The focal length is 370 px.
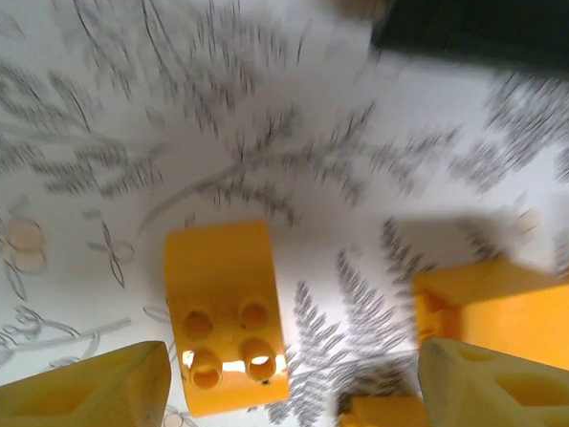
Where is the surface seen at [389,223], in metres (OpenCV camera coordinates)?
(0.037, 0.003, 0.132)

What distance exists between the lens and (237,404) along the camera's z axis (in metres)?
0.114

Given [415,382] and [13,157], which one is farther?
[415,382]

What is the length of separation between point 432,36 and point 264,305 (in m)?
0.082

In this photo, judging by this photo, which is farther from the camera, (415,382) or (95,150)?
(415,382)

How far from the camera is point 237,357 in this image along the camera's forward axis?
0.346 ft

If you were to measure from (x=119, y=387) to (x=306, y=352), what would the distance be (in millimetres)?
79

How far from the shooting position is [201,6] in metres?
0.114

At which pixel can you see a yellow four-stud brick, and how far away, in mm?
(229, 315), 104 mm

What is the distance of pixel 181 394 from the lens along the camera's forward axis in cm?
12.9

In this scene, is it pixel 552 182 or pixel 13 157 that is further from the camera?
pixel 552 182

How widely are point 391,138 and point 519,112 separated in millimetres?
50

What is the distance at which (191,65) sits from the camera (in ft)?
0.381

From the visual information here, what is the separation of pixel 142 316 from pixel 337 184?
7.9cm

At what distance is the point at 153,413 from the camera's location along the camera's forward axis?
8.2cm

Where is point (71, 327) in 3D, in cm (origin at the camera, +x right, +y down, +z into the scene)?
(-7.0, 3.7, 12.1)

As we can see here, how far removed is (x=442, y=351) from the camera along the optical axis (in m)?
0.080

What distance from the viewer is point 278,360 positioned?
109 mm
